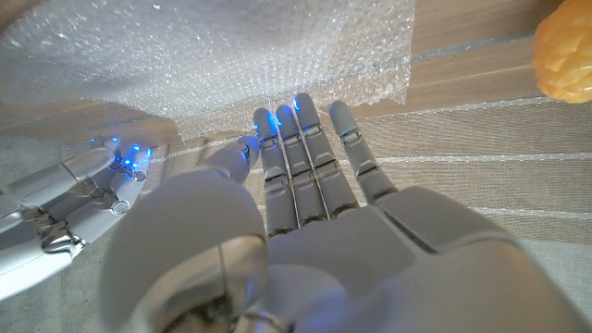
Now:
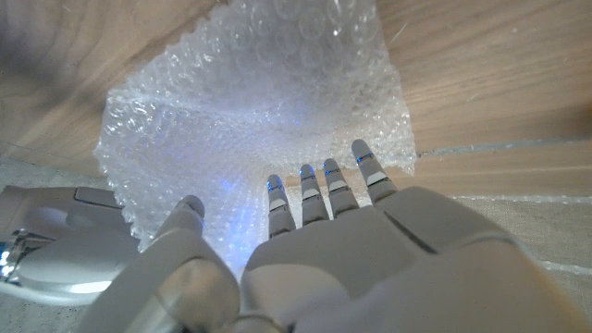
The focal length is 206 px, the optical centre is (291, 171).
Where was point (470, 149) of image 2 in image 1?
[436, 54]
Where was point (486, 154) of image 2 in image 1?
[446, 59]
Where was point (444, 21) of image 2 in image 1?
out of view
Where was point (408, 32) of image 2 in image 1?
out of view
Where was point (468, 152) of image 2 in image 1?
[433, 57]
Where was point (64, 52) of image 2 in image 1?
out of view
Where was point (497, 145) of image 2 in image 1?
[458, 48]
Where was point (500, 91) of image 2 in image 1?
out of view
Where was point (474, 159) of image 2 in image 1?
[435, 66]
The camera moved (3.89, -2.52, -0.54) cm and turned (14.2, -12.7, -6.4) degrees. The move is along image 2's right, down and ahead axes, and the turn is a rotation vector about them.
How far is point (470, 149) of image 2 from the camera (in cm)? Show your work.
Same point in image 1: (436, 54)
Lens distortion: small, but non-square pixels can throw off triangulation
Estimated depth ≈ 23.3 cm
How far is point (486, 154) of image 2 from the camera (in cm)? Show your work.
Same point in image 1: (446, 59)
Lens distortion: small, but non-square pixels can throw off triangulation
Estimated depth ≈ 24.0 cm
